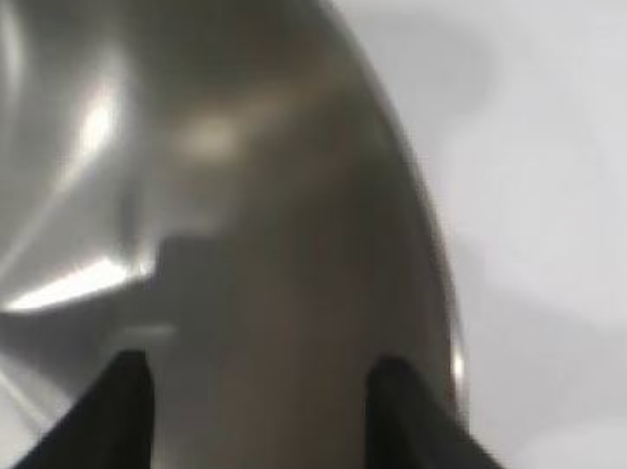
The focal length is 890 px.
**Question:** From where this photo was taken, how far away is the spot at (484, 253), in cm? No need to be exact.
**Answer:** 22

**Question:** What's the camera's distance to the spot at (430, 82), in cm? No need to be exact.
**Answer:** 22

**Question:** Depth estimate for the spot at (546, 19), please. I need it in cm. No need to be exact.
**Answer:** 22

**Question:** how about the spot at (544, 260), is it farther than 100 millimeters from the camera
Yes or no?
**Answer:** Yes.

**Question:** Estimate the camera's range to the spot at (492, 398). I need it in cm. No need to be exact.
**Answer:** 22

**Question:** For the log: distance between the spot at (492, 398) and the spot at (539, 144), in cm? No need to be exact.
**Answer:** 6

